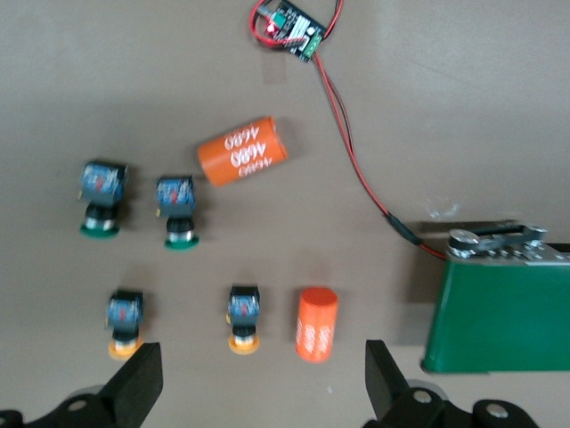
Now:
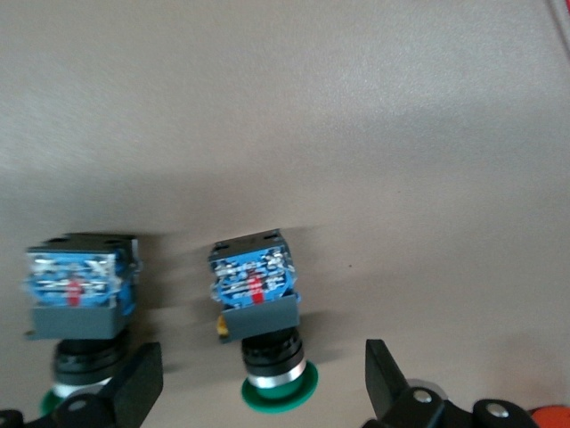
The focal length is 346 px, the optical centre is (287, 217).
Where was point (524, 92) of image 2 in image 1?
[311, 134]
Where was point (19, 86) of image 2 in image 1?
[85, 93]
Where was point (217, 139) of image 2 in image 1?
[168, 130]
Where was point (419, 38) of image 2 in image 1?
[263, 102]
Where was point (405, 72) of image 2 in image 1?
[256, 116]
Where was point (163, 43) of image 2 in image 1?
[149, 85]
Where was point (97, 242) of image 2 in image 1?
[110, 166]
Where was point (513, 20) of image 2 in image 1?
[308, 102]
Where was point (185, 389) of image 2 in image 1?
[140, 240]
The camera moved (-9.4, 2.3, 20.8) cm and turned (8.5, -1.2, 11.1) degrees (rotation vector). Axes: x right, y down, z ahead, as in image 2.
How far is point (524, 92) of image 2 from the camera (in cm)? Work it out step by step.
Match in image 1: (311, 134)
Lens distortion: small
Without the rotation = (311, 134) rotated by (-8.5, 1.2, -11.1) degrees = (306, 183)
Disparity in x = 306 - 524 = -218 px
Pixels from centre = 306 - 287 = 19 px
Depth = (focal length * move right - pixels from centre * move ahead) / disparity = (346 * (-9.4) - 19 * 20.8) / (-218) = (-3252.4 - 395.2) / (-218) = -3647.6 / (-218) = 16.7 cm
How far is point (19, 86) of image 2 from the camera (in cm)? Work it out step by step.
Match in image 1: (85, 93)
Lens distortion: small
Without the rotation = (85, 93) rotated by (-8.5, 1.2, -11.1) degrees = (87, 187)
Disparity in y = 187 - 86 = 101 px
Pixels from centre = 187 - 217 = -30 px
Depth = (focal length * move down - pixels from centre * move ahead) / disparity = (346 * 2.3 - (-30) * 20.8) / 101 = (795.8 - (-624)) / 101 = 1419.8 / 101 = 14.1 cm
